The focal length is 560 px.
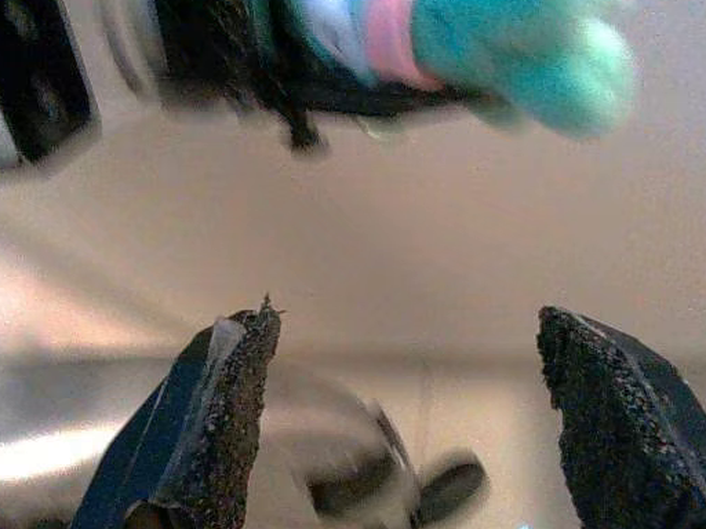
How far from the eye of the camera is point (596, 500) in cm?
8.8

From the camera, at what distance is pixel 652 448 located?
75 millimetres

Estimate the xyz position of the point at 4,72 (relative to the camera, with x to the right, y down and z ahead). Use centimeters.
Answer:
(-7.6, -4.2, 12.2)

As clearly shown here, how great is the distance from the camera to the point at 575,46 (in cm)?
11.8

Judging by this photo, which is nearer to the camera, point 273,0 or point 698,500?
point 698,500

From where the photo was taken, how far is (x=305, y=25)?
147 millimetres

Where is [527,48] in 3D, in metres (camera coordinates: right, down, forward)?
(0.037, -0.045, 0.116)

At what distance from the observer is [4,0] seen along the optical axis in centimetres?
12.0

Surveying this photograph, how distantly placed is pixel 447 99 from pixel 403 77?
0.53 inches

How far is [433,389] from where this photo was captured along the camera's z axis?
83.4 cm

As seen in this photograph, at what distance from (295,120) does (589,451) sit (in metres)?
0.12

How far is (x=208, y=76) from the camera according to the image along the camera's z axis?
0.509 ft

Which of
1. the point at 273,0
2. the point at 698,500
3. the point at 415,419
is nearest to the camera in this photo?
the point at 698,500

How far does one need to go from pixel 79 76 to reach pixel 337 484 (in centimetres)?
37.4

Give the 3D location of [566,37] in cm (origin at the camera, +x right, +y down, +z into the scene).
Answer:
(4.4, -4.7, 11.4)

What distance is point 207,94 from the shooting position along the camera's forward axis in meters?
0.16

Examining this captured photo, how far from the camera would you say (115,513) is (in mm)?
67

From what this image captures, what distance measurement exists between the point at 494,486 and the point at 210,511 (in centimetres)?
74.2

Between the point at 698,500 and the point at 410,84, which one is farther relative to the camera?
the point at 410,84

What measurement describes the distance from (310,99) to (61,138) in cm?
6.7

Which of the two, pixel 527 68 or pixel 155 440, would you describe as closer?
pixel 155 440

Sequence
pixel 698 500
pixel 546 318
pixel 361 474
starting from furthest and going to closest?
1. pixel 361 474
2. pixel 546 318
3. pixel 698 500
